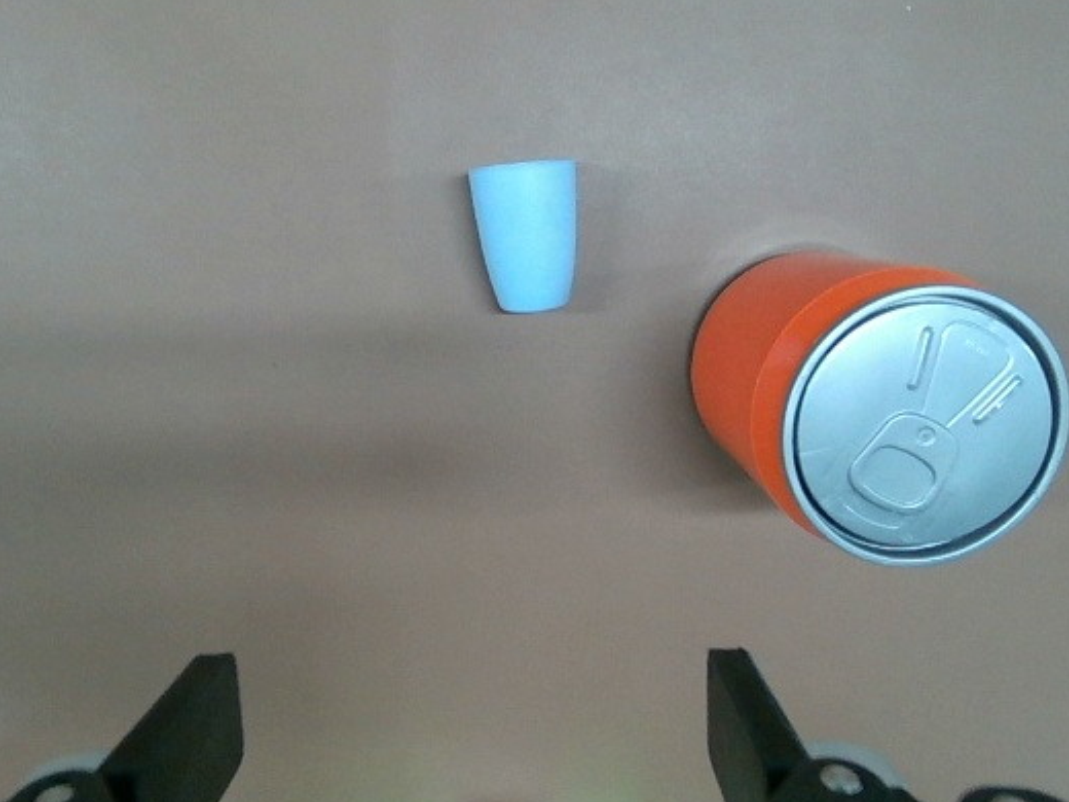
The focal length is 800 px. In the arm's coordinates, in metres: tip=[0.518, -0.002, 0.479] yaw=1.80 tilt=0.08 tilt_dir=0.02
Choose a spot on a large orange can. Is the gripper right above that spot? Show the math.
Large orange can: at (889, 399)
Spot straight below the gripper: (517, 333)
Offset right in the image ≈ 0.215 m
Offset up in the image ≈ -0.013 m
Image right, in the arm's axes = (cos(yaw), sin(yaw)) = (cos(1.80), sin(1.80)) = (-0.227, 0.974)
Image up, in the arm's axes = (-sin(yaw), cos(yaw)) = (-0.974, -0.227)
Move = offset right * image right + offset up * image up = 0.215 * (-0.227, 0.974) + (-0.013) * (-0.974, -0.227) = (-0.036, 0.212) m
Target = tip + move = (0.518, -0.002) + (-0.036, 0.212) = (0.482, 0.210) m
Distance to move = sqrt((-0.036)^2 + 0.212^2) = 0.215 m
Lined up (within 0.02 m)? 0.215 >= 0.02, so no
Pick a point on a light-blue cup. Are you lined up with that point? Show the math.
Light-blue cup: at (525, 200)
Spot straight below the gripper: (517, 333)
Offset right in the image ≈ 0.008 m
Offset up in the image ≈ 0.103 m
Image right, in the arm's axes = (cos(yaw), sin(yaw)) = (cos(1.80), sin(1.80)) = (-0.227, 0.974)
Image up, in the arm's axes = (-sin(yaw), cos(yaw)) = (-0.974, -0.227)
Move = offset right * image right + offset up * image up = 0.008 * (-0.227, 0.974) + 0.103 * (-0.974, -0.227) = (-0.102, -0.016) m
Target = tip + move = (0.518, -0.002) + (-0.102, -0.016) = (0.416, -0.018) m
Distance to move = sqrt((-0.102)^2 + (-0.016)^2) = 0.103 m
Lined up (within 0.02 m)? 0.103 >= 0.02, so no
